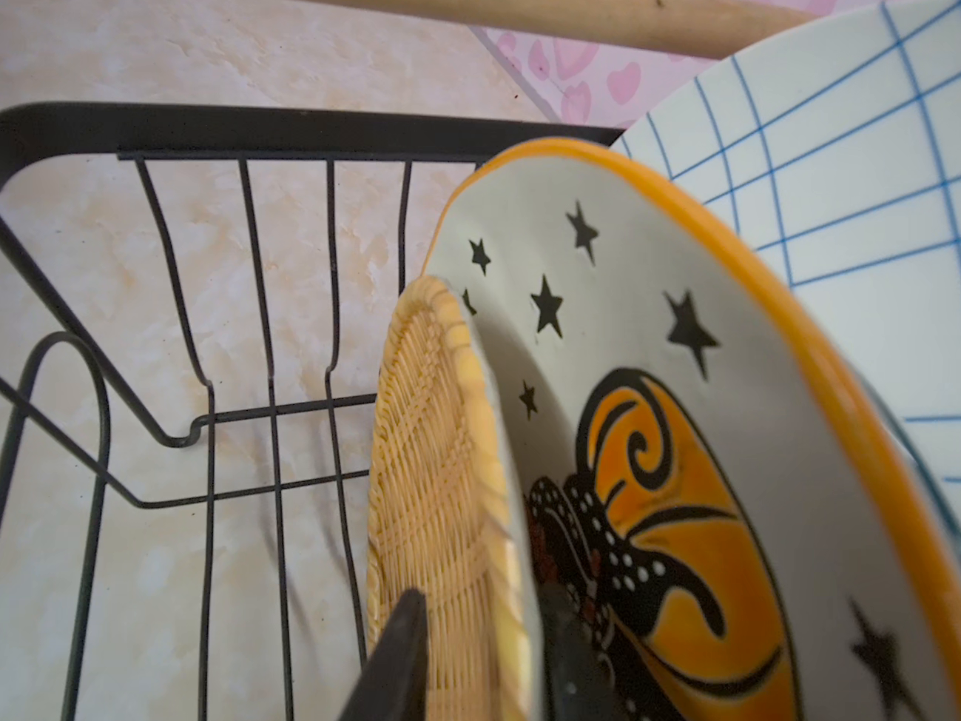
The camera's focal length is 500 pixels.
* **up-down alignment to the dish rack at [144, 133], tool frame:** up 7.1 centimetres
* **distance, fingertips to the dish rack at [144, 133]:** 14.5 centimetres
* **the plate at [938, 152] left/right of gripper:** right
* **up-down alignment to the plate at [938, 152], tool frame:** up 7.1 centimetres
